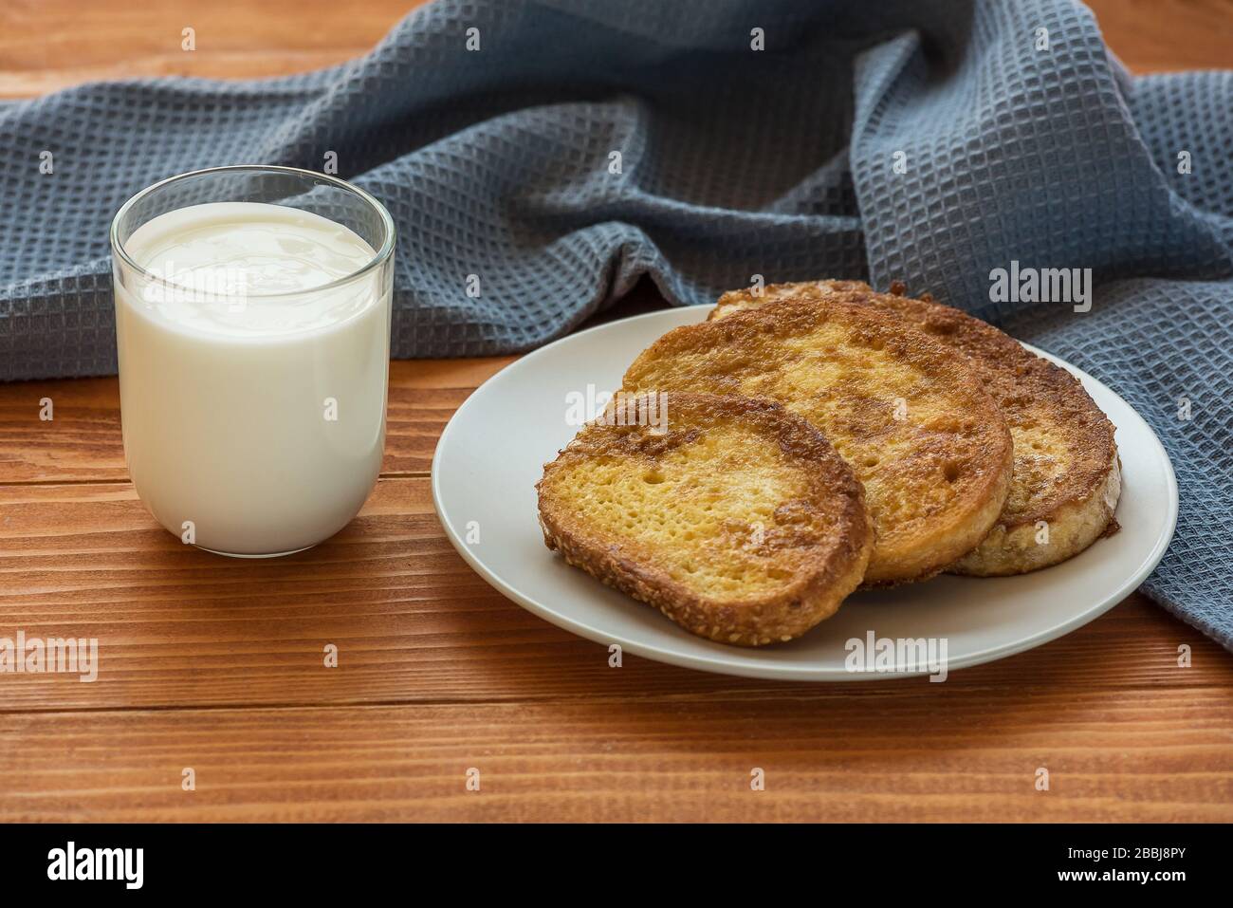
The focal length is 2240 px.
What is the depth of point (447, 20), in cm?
83.2
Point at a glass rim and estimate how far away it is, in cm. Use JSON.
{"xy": [262, 169], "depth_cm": 65.9}
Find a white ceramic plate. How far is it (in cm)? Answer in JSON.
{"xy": [605, 615], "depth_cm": 61.8}
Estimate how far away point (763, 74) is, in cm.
88.7
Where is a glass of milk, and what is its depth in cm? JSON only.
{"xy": [251, 354], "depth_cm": 61.4}
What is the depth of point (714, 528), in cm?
62.5
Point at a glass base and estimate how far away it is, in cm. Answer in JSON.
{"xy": [248, 555], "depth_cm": 66.6}
